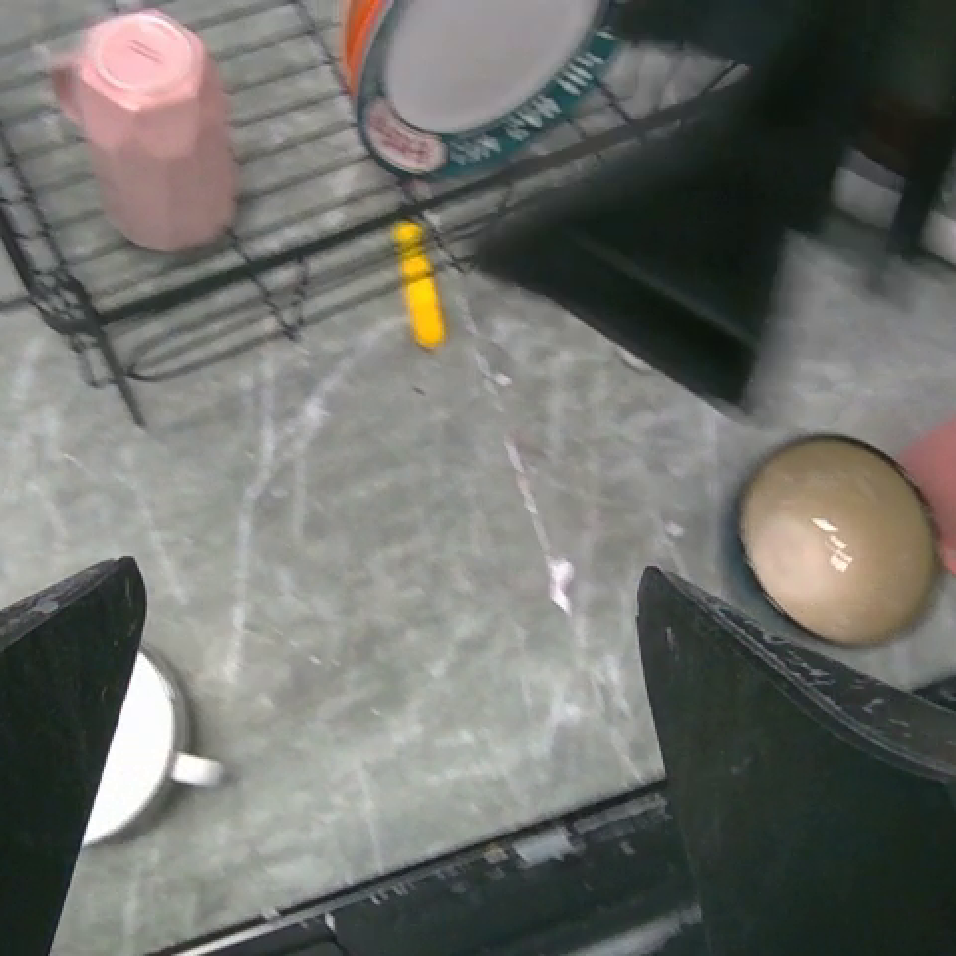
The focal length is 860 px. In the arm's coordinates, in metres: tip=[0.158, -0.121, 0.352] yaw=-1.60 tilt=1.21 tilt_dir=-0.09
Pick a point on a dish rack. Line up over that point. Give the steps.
Dish rack: at (160, 313)
Going straight down, the gripper lands at: (301, 709)
Error right in the image ≈ -0.100 m
Error up in the image ≈ 0.231 m
Image right, in the arm's axes = (cos(yaw), sin(yaw)) = (cos(-1.60), sin(-1.60)) = (-0.029, -1.000)
Image up, in the arm's axes = (-sin(yaw), cos(yaw)) = (1.000, -0.029)
Move = error right × image right + error up × image up = -0.100 × (-0.029, -1.000) + 0.231 × (1.000, -0.029) = (0.234, 0.093) m
Target = tip + move = (0.158, -0.121) + (0.234, 0.093) = (0.392, -0.028) m
Length of the move = √(0.234² + 0.093²) = 0.252 m
Lined up to begin with (within 0.02 m)? 0.252 ≥ 0.02, so no
